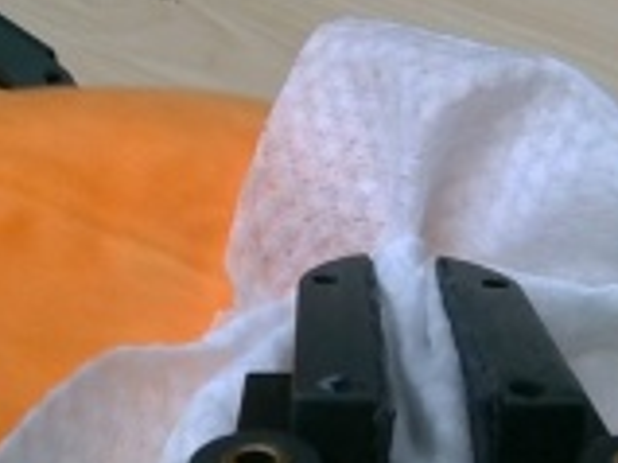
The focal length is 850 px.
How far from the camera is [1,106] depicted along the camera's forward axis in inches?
5.51

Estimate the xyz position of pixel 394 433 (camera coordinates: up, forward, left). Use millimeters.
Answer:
(-21, 85, -9)

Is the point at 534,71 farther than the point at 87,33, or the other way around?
the point at 87,33

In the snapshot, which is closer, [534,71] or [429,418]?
[429,418]

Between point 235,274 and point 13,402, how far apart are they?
0.035m

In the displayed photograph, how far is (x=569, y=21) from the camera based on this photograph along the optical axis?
295mm

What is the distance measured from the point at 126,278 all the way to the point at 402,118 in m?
0.045

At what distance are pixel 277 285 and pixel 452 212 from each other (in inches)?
1.13

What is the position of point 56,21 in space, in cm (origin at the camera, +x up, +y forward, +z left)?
(9.7, 39.7, 11.7)

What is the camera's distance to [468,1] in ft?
1.047

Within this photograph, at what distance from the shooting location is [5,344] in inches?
4.49

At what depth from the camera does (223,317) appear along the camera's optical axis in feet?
0.391

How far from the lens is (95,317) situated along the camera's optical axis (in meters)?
0.116

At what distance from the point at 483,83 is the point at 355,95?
18 mm

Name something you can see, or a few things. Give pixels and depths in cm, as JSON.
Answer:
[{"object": "wipe", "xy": [546, 247], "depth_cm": 12.2}, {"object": "plush toy", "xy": [1, 282], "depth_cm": 11.9}]

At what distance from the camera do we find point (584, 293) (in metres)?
0.109

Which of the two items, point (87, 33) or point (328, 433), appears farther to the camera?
point (87, 33)

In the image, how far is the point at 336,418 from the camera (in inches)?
2.88
